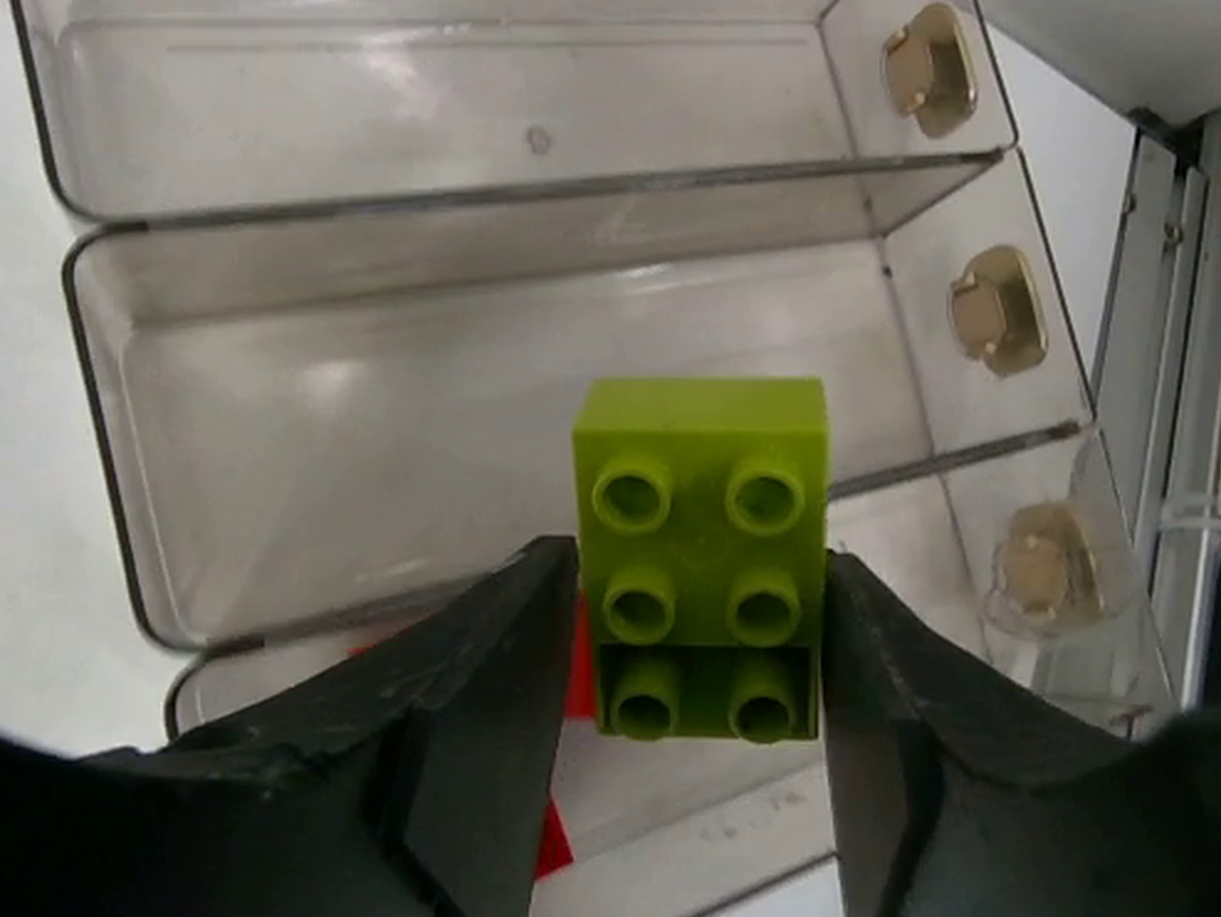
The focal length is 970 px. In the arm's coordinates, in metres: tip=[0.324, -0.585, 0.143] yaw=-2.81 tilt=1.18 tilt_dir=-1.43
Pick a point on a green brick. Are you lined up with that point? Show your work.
Green brick: at (698, 473)
Where the gripper would land if lowered straight down: (689, 567)
Error right in the picture ≈ -0.013 m
Error up in the picture ≈ 0.006 m
Picture right, in the arm's axes = (cos(yaw), sin(yaw)) = (cos(-2.81), sin(-2.81)) = (-0.946, -0.326)
Picture up, in the arm's axes = (-sin(yaw), cos(yaw)) = (0.326, -0.946)
Move = error right × picture right + error up × picture up = -0.013 × (-0.946, -0.326) + 0.006 × (0.326, -0.946) = (0.014, -0.001) m
New position = tip + move = (0.324, -0.585) + (0.014, -0.001) = (0.338, -0.586) m
Distance to move = √(0.014² + (-0.001)²) = 0.014 m
Lined up (within 0.02 m)? 0.014 < 0.02, so yes
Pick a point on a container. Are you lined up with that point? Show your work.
Container: at (265, 30)
Where the gripper would land if lowered straight down: (689, 567)
Error right in the picture ≈ -0.077 m
Error up in the picture ≈ 0.147 m
Picture right, in the arm's axes = (cos(yaw), sin(yaw)) = (cos(-2.81), sin(-2.81)) = (-0.946, -0.326)
Picture up, in the arm's axes = (-sin(yaw), cos(yaw)) = (0.326, -0.946)
Move = error right × picture right + error up × picture up = -0.077 × (-0.946, -0.326) + 0.147 × (0.326, -0.946) = (0.121, -0.114) m
New position = tip + move = (0.324, -0.585) + (0.121, -0.114) = (0.445, -0.699) m
Distance to move = √(0.121² + (-0.114)²) = 0.166 m
Lined up (within 0.02 m)? 0.166 ≥ 0.02, so no
